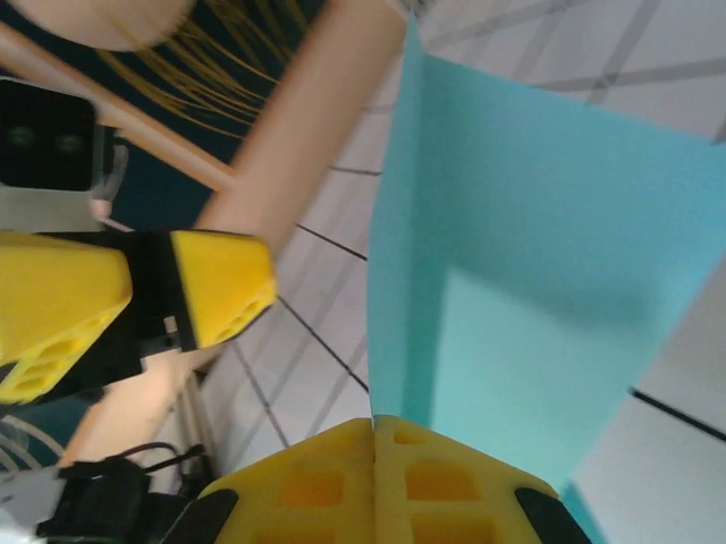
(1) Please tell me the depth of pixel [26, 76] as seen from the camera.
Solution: Approximately 55.3 centimetres.
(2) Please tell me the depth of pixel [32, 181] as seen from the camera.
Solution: Approximately 18.1 centimetres.
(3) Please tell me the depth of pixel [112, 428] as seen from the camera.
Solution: Approximately 71.7 centimetres.
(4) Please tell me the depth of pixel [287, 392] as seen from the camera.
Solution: Approximately 48.4 centimetres.
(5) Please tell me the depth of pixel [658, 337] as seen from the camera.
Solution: Approximately 22.0 centimetres.
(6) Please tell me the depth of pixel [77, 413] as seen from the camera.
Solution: Approximately 68.9 centimetres.
